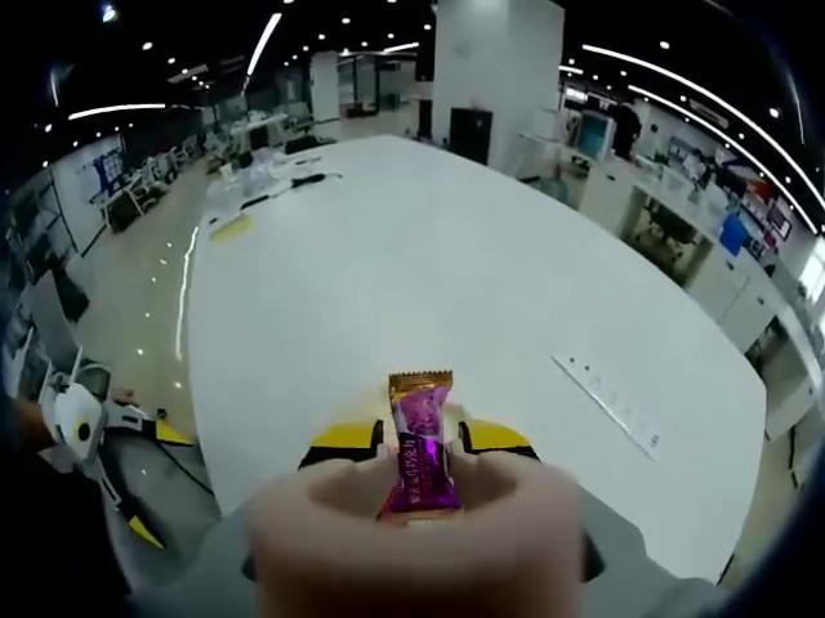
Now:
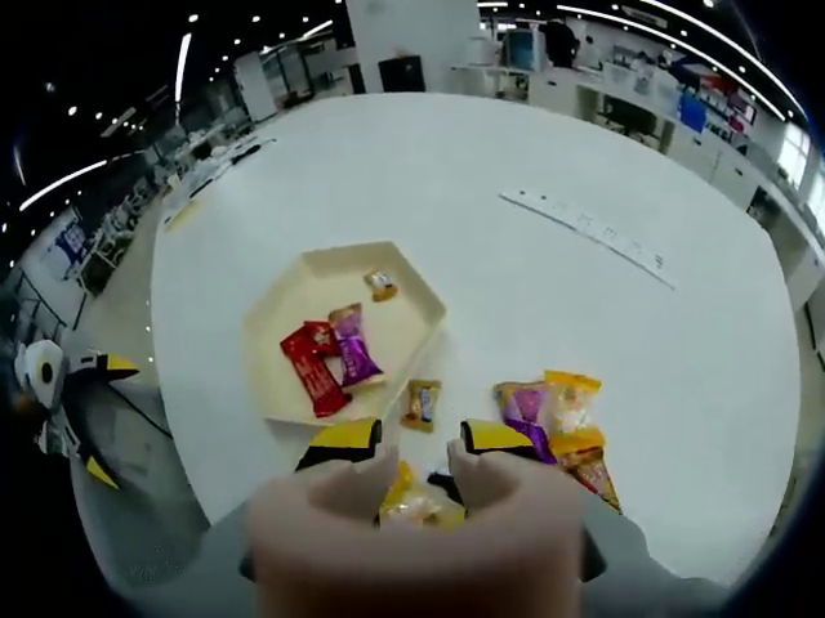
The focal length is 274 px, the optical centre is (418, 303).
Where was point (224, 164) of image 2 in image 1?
[284, 181]
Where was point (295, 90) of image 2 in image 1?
[362, 102]
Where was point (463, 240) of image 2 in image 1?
[516, 406]
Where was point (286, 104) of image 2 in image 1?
[350, 114]
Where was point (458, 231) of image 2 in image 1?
[513, 395]
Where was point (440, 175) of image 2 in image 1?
[507, 317]
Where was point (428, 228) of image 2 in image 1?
[490, 385]
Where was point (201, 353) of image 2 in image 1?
[254, 434]
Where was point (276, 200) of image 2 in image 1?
[342, 277]
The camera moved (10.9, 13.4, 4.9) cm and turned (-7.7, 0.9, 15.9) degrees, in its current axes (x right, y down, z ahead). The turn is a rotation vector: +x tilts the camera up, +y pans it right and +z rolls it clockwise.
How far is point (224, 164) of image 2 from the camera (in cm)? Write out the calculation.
Match in image 1: (284, 181)
Lens distortion: too large to triangulate
Depth by eye: about 80.4 cm
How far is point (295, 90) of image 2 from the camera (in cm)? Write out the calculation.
Match in image 1: (362, 102)
Lens distortion: too large to triangulate
Depth by eye: about 446.2 cm
